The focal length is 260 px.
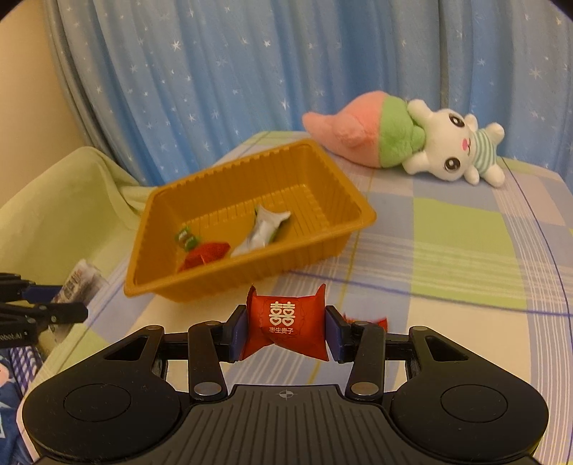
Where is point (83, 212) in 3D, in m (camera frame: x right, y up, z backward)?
(-0.898, 0.154, -0.930)

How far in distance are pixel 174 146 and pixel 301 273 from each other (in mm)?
924

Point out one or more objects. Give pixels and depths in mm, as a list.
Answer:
- red candy pouch (287, 327): 126 mm
- tray (201, 179): 386 mm
- plush rabbit toy (430, 143): 357 mm

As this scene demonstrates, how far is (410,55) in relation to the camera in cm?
39.7

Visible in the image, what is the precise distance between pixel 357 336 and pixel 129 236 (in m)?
1.205

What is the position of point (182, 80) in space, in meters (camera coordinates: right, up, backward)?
(-0.324, 0.522, -0.673)

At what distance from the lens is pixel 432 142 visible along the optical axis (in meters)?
0.354

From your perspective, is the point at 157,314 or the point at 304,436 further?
the point at 157,314

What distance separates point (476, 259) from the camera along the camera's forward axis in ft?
0.871

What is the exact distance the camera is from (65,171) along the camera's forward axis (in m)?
0.840

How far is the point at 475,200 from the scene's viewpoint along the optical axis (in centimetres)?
33.9

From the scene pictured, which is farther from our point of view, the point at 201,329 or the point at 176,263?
the point at 176,263

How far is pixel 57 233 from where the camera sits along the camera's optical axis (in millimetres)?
832

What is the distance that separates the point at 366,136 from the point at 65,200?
116.6cm

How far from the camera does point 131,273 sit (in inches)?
10.24

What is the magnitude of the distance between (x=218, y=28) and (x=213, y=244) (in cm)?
64.3

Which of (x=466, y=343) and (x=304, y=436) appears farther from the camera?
(x=466, y=343)

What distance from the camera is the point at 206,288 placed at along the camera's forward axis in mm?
288
